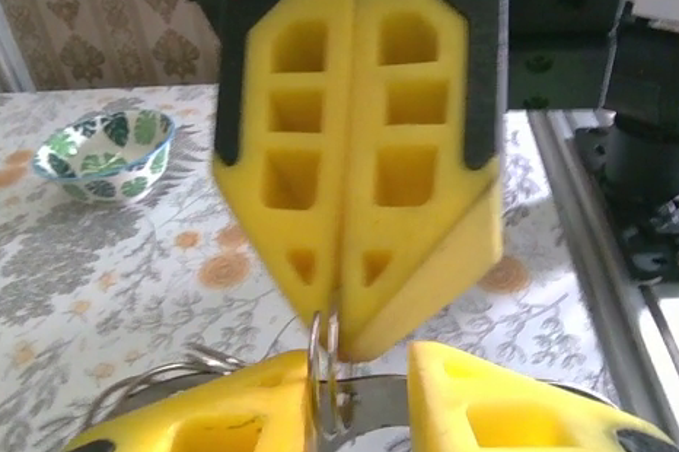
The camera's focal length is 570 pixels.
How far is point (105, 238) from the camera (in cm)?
47.6
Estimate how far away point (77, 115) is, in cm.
68.9
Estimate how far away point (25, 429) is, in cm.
32.6
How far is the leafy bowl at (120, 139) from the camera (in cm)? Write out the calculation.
True span ≈ 11.9 cm
Edge pixels: (34, 156), (168, 156)
Span in pixels = 168 - 34 = 134 px
Depth = focal length × true span / span in pixels = 570 × 11.9 / 134 = 50.6 cm
